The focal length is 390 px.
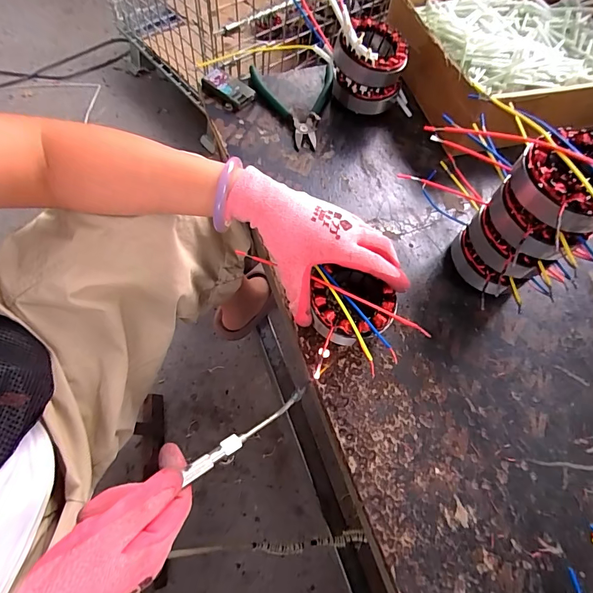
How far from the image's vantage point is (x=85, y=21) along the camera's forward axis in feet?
4.762

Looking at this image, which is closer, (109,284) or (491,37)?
(109,284)

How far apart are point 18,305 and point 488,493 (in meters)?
0.476

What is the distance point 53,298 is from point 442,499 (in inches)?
15.99

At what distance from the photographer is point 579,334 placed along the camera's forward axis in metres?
0.425

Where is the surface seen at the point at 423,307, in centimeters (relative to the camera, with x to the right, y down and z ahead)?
(13.7, 1.2, 42.1)

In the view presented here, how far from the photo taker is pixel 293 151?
0.488 m

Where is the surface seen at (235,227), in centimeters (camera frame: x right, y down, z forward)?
(-7.6, -8.6, 48.6)

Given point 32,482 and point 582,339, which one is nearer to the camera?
point 32,482

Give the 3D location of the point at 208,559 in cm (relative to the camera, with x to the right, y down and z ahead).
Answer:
(-17.3, 51.5, 76.3)

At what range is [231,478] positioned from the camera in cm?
81.3

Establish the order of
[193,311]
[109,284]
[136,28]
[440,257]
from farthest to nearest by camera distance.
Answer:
[136,28] → [193,311] → [440,257] → [109,284]

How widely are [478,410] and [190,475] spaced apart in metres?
0.272

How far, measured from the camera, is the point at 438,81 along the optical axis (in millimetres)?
479

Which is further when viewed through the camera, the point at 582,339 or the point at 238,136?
the point at 238,136

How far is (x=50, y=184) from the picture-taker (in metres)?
0.344

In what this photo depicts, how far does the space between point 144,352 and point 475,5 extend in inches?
24.46

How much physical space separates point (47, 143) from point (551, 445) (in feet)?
1.748

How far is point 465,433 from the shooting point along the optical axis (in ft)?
1.207

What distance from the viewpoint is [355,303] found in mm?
367

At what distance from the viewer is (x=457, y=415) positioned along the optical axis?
1.228 ft

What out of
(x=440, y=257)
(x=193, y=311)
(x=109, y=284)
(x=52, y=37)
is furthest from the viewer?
(x=52, y=37)

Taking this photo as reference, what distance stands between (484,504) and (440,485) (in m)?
0.041
